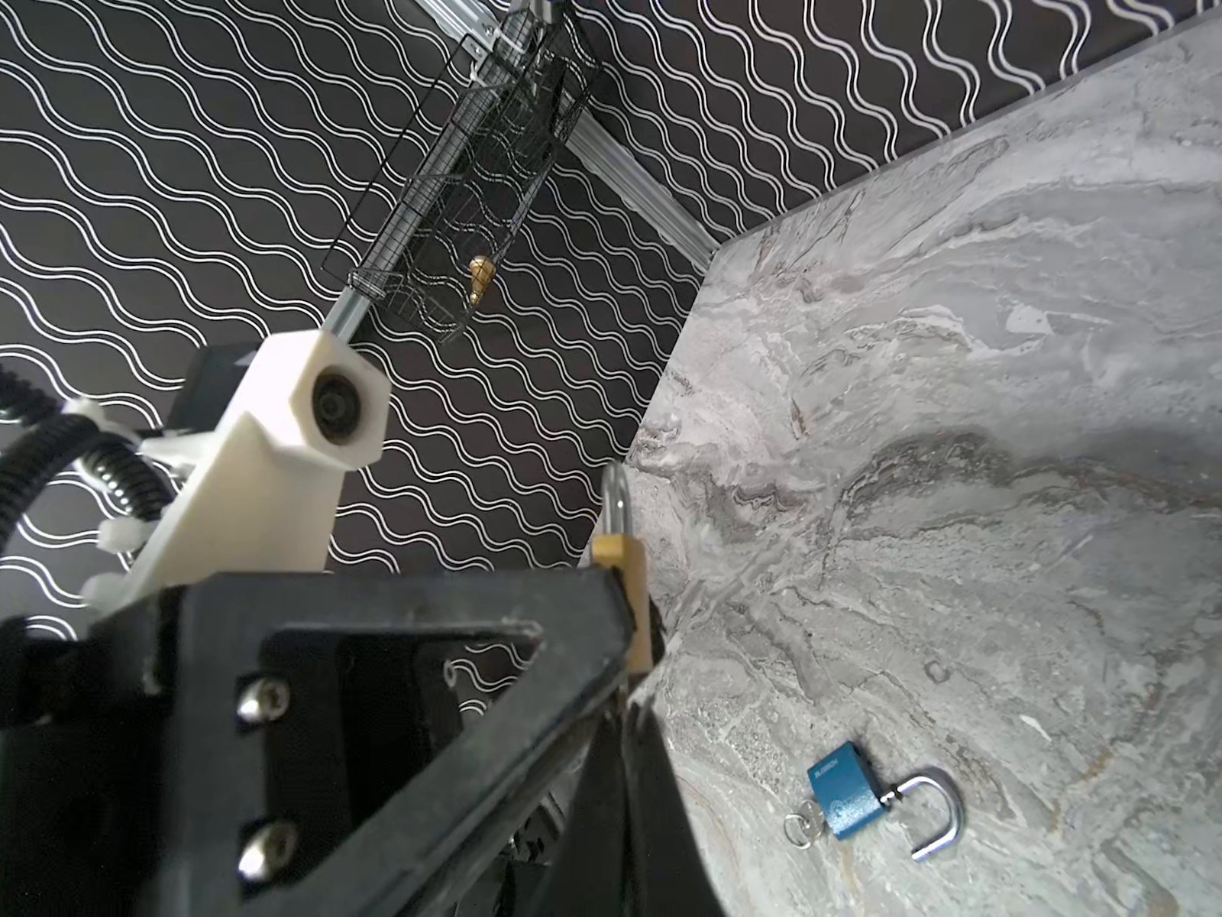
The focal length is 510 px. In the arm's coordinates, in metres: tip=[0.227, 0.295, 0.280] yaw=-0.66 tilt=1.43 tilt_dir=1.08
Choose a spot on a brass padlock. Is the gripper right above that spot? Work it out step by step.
Brass padlock: pixel (637, 587)
Where the gripper would land: (620, 738)
Offset right in the picture ≈ 0.012 m
Offset up in the picture ≈ 0.022 m
Picture right, in the arm's axes = (cos(yaw), sin(yaw)) = (cos(-0.66), sin(-0.66)) = (0.790, -0.613)
Picture up, in the arm's axes = (-sin(yaw), cos(yaw)) = (0.613, 0.790)
Move = offset right × picture right + offset up × picture up = 0.012 × (0.790, -0.613) + 0.022 × (0.613, 0.790) = (0.023, 0.010) m
New position = tip + move = (0.227, 0.295) + (0.023, 0.010) = (0.250, 0.305) m
Length of the move = √(0.023² + 0.010²) = 0.025 m
Lined up (within 0.02 m)? 0.025 ≥ 0.02, so no
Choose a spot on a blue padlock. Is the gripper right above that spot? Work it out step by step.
Blue padlock: pixel (843, 789)
Where the gripper would land: (620, 738)
Offset right in the picture ≈ -0.095 m (measured parallel to the ground, though from here the point appears right of the landing spot)
Offset up in the picture ≈ 0.070 m (measured parallel to the ground, though from here the point appears below the landing spot)
Picture right, in the arm's axes = (cos(yaw), sin(yaw)) = (cos(-0.66), sin(-0.66)) = (0.790, -0.613)
Picture up, in the arm's axes = (-sin(yaw), cos(yaw)) = (0.613, 0.790)
Move = offset right × picture right + offset up × picture up = -0.095 × (0.790, -0.613) + 0.070 × (0.613, 0.790) = (-0.032, 0.114) m
New position = tip + move = (0.227, 0.295) + (-0.032, 0.114) = (0.195, 0.409) m
Length of the move = √((-0.032)² + 0.114²) = 0.118 m
Lined up (within 0.02 m)? 0.118 ≥ 0.02, so no
